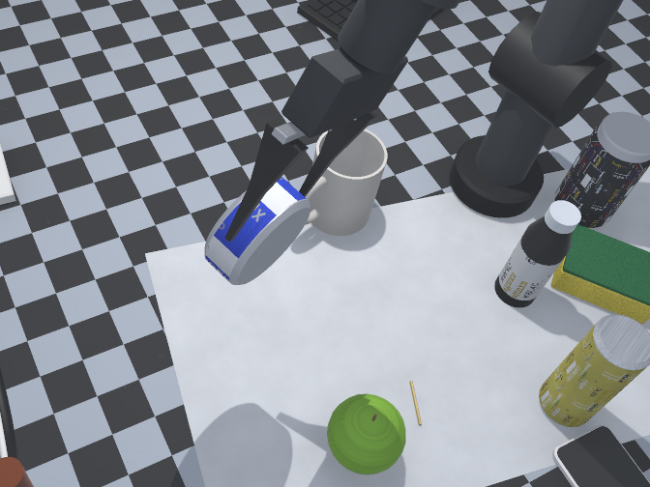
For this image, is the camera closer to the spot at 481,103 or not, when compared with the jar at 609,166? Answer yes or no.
no

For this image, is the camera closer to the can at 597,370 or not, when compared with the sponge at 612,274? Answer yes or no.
yes

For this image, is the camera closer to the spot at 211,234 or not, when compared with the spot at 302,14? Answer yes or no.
yes

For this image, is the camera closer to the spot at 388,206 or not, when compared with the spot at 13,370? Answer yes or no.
no

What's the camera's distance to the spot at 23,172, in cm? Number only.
83.2

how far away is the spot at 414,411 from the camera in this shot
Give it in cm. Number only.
73.4

